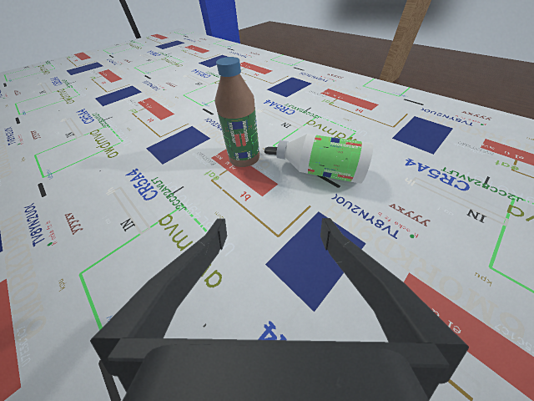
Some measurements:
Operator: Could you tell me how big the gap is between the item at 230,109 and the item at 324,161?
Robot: ~1.5 inches
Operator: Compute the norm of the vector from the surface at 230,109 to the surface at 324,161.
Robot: ~5.9 inches
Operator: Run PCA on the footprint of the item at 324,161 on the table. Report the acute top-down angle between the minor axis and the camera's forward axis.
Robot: ~19°
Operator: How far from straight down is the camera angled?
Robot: ~39°
